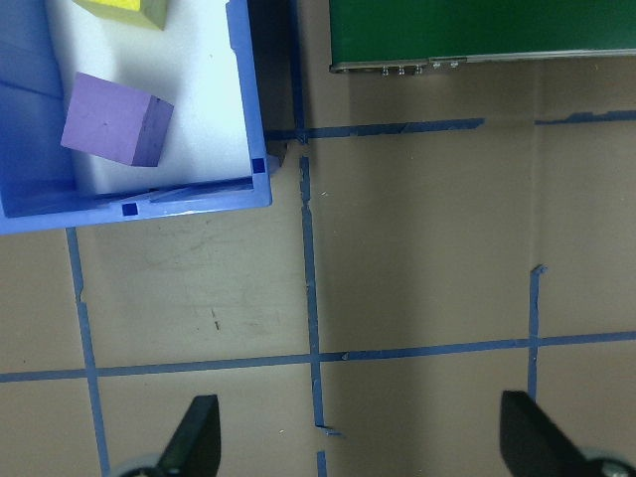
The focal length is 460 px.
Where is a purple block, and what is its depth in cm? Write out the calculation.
Location: (117, 123)
Edge pixels: (68, 108), (164, 136)
Apparent span = √((164 - 68)² + (136 - 108)²) = 100 px
Real span ≈ 8.1 cm
Depth = focal length · real span / apparent span = 460 · 8.1 / 100 = 37.3 cm
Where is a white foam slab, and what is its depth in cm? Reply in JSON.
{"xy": [184, 64], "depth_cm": 42.2}
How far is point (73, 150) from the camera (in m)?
0.434
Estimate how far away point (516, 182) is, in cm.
46.9
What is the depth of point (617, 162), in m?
0.467
